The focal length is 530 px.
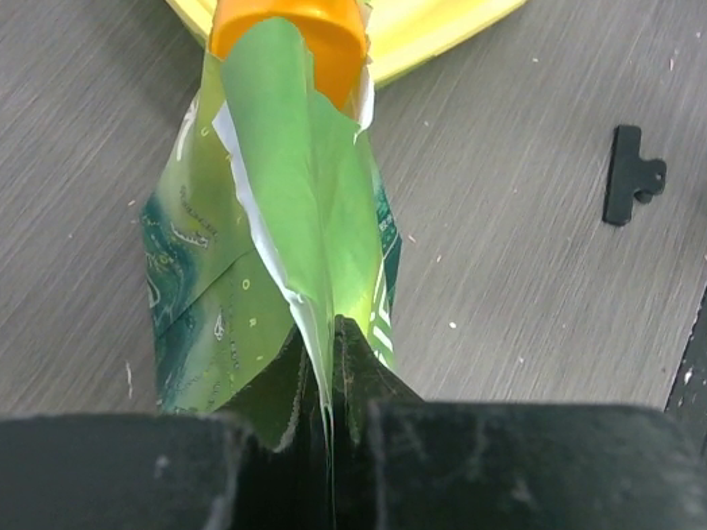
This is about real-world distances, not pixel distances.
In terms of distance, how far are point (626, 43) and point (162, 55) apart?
1.452ft

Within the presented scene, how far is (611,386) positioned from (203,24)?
410 millimetres

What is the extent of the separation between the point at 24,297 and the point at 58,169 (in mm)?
96

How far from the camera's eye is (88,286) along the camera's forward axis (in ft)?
1.204

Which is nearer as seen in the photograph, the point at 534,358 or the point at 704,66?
the point at 534,358

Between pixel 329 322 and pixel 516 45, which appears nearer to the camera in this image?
pixel 329 322

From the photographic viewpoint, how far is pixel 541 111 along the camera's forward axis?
1.591 ft

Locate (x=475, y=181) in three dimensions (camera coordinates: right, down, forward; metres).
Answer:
(0.104, -0.071, 0.453)

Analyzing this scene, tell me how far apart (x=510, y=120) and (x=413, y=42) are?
0.150 m

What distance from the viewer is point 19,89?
38.8 cm

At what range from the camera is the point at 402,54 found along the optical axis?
36.3 cm

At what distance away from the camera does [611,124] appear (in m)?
0.499

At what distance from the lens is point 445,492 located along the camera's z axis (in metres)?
0.031

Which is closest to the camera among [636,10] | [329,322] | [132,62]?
[329,322]

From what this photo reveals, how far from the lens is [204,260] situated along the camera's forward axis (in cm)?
23.6

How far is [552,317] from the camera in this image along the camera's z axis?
43.8cm

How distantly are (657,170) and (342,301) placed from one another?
0.442 meters

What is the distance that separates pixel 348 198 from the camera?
0.165m

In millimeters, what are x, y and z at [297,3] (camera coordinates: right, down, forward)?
(-18, -86, 173)

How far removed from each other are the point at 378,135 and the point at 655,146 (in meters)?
0.272

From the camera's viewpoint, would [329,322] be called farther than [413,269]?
No

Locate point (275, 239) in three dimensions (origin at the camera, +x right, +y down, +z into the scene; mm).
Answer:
(-16, -5, 109)

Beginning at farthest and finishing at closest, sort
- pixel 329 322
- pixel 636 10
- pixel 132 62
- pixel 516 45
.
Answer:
pixel 636 10
pixel 516 45
pixel 132 62
pixel 329 322
